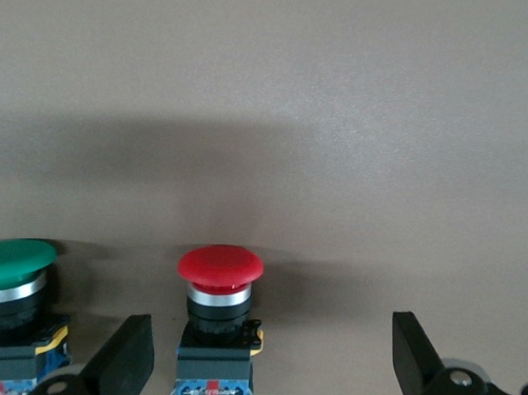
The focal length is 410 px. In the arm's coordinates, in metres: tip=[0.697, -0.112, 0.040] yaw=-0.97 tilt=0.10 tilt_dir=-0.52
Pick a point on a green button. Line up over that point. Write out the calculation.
Green button: pixel (3, 264)
Going straight down, the gripper lands at: (269, 280)
Error right in the picture ≈ -0.113 m
Error up in the picture ≈ 0.021 m
Picture right, in the arm's axes = (cos(yaw), sin(yaw)) = (cos(-0.97), sin(-0.97)) = (0.565, -0.825)
Picture up, in the arm's axes = (-sin(yaw), cos(yaw)) = (0.825, 0.565)
Move = error right × picture right + error up × picture up = -0.113 × (0.565, -0.825) + 0.021 × (0.825, 0.565) = (-0.047, 0.105) m
Target = tip + move = (0.697, -0.112) + (-0.047, 0.105) = (0.650, -0.007) m
Length of the move = √((-0.047)² + 0.105²) = 0.115 m
Lined up already (within 0.02 m)? 0.115 ≥ 0.02, so no
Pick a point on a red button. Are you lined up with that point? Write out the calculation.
Red button: pixel (223, 270)
Going straight down, the gripper lands at: (269, 280)
Error right in the picture ≈ -0.021 m
Error up in the picture ≈ 0.014 m
Picture right, in the arm's axes = (cos(yaw), sin(yaw)) = (cos(-0.97), sin(-0.97)) = (0.565, -0.825)
Picture up, in the arm's axes = (-sin(yaw), cos(yaw)) = (0.825, 0.565)
Move = error right × picture right + error up × picture up = -0.021 × (0.565, -0.825) + 0.014 × (0.825, 0.565) = (0.000, 0.025) m
Target = tip + move = (0.697, -0.112) + (0.000, 0.025) = (0.697, -0.087) m
Length of the move = √(0.000² + 0.025²) = 0.025 m
Lined up (within 0.02 m)? 0.025 ≥ 0.02, so no
